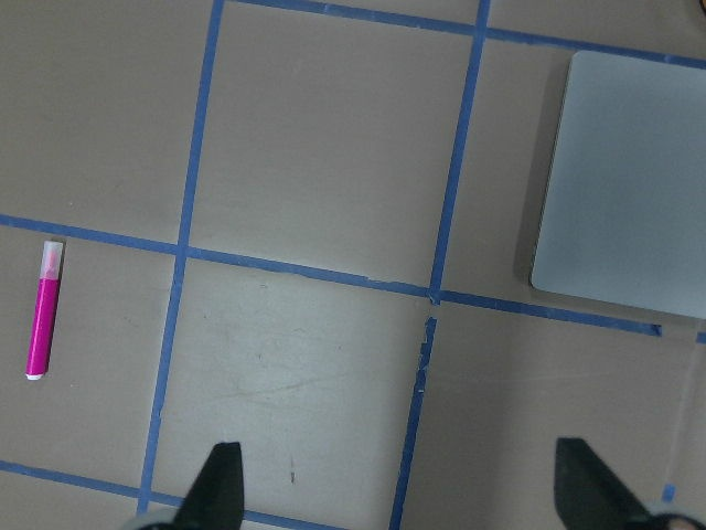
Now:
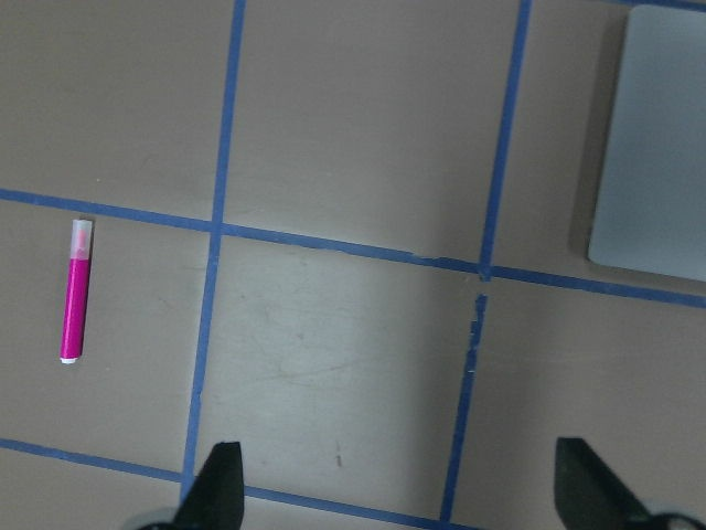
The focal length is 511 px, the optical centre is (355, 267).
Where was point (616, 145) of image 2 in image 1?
[554, 180]
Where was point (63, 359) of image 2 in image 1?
[28, 375]
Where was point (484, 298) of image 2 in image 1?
[434, 321]
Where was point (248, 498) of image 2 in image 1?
hidden
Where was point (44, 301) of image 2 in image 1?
[13, 319]
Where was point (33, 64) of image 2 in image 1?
[14, 94]
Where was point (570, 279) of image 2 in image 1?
[514, 304]
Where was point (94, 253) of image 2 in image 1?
[63, 273]
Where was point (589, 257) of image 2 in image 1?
[532, 284]
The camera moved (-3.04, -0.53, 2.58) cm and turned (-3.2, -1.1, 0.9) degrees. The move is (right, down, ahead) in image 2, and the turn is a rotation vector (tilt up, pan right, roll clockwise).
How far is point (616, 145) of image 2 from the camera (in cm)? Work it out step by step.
Same point in image 1: (554, 180)
Lens distortion: small
With the camera's turn undone = (554, 180) rotated by (3.2, 1.1, -0.9) degrees = (566, 146)
Parallax in x = 566 - 616 = -50 px
Pixels from centre = 566 - 355 = 211 px
Depth = (focal length * move right - pixels from centre * move ahead) / parallax = (511 * (-3.04) - 211 * 2.58) / (-50) = (-1553.44 - 544.38) / (-50) = -2097.82 / (-50) = 42.0 cm
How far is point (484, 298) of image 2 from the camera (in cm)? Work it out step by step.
Same point in image 1: (434, 321)
Lens distortion: small
With the camera's turn undone = (434, 321) rotated by (3.2, 1.1, -0.9) degrees = (444, 291)
Parallax in x = 444 - 484 = -40 px
Pixels from centre = 444 - 355 = 89 px
Depth = (focal length * move right - pixels from centre * move ahead) / parallax = (511 * (-3.04) - 89 * 2.58) / (-40) = (-1553.44 - 229.62) / (-40) = -1783.06 / (-40) = 44.6 cm
